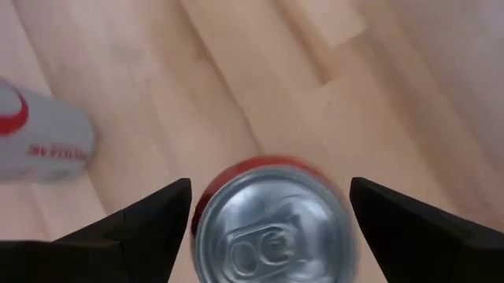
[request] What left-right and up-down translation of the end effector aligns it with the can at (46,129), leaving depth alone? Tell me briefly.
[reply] Correction is 13.8 cm left and 0.8 cm up.
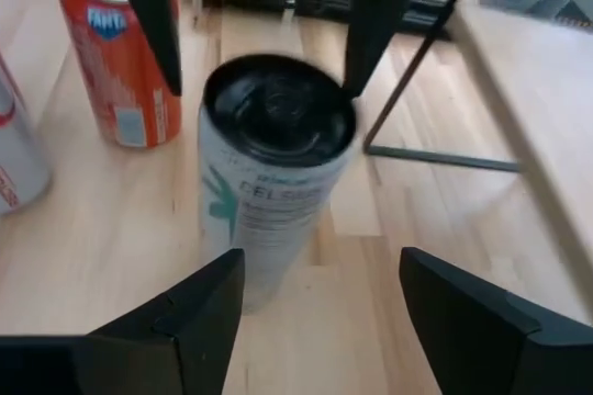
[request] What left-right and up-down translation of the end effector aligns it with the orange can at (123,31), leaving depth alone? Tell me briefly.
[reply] Correction is 10.5 cm left and 7.4 cm up.
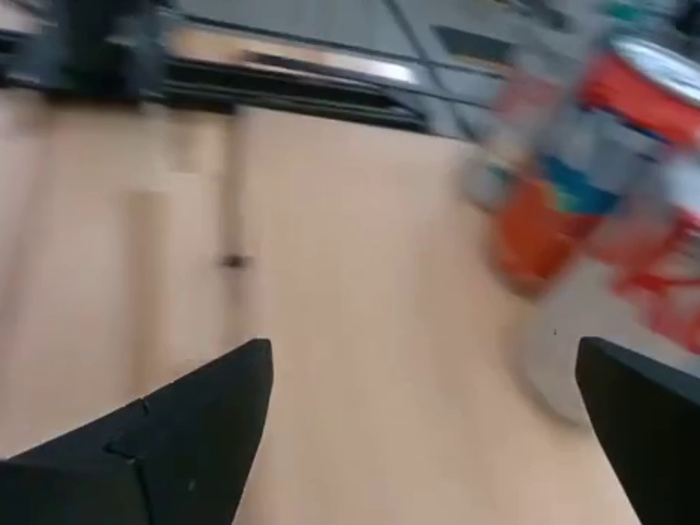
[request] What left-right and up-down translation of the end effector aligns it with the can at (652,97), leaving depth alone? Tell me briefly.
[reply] Correction is 9.4 cm right and 5.3 cm up.
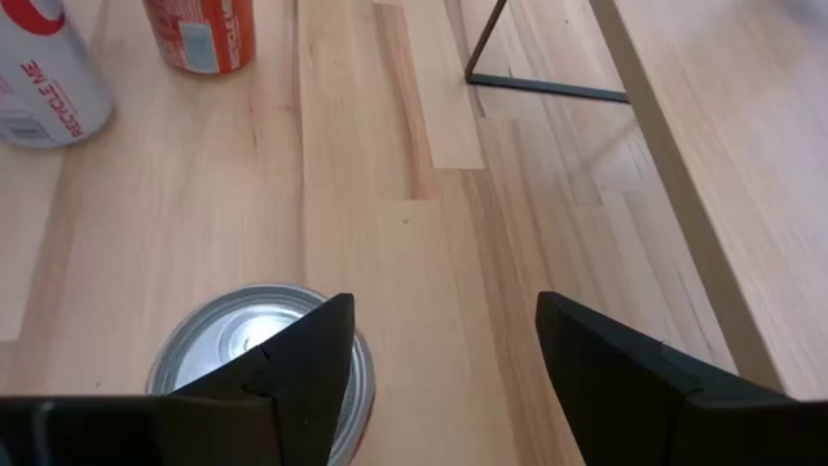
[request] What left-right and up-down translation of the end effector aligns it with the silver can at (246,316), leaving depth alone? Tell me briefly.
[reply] Correction is 5.7 cm left and 0.7 cm down.
